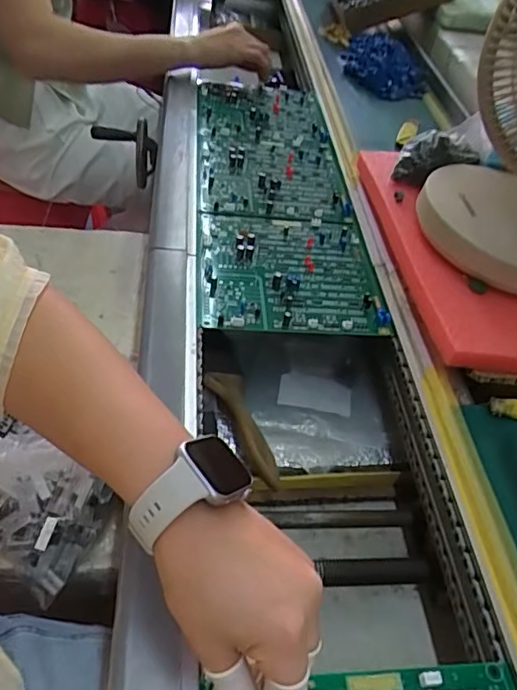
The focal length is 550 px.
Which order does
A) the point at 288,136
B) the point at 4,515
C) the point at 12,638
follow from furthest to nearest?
the point at 288,136 → the point at 4,515 → the point at 12,638

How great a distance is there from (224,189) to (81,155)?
1.433 ft

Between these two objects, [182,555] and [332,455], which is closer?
[182,555]

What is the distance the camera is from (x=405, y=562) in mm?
445

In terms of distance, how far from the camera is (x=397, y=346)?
20.36 inches

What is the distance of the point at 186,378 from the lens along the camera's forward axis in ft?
1.475

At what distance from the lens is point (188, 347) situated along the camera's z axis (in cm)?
46.7

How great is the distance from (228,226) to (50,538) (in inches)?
14.14

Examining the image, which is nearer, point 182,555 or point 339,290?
point 182,555

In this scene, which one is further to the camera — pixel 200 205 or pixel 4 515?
pixel 200 205

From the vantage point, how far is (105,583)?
23.24 inches

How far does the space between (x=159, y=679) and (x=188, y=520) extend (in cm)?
10.9

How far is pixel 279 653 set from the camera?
0.249 metres

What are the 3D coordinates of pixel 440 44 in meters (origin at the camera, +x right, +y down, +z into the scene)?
(0.343, -0.567, 1.041)

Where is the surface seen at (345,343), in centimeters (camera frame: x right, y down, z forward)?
(9.4, -0.2, 59.5)

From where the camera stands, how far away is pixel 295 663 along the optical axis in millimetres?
251

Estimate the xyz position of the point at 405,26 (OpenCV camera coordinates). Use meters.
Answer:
(0.285, -0.619, 1.073)

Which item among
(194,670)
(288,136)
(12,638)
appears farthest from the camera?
(288,136)

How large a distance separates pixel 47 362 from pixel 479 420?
1.116ft

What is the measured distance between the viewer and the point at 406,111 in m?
0.909

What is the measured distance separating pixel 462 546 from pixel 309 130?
1.894 ft

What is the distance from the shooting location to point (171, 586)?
0.266m

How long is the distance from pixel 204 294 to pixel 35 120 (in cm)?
57.9
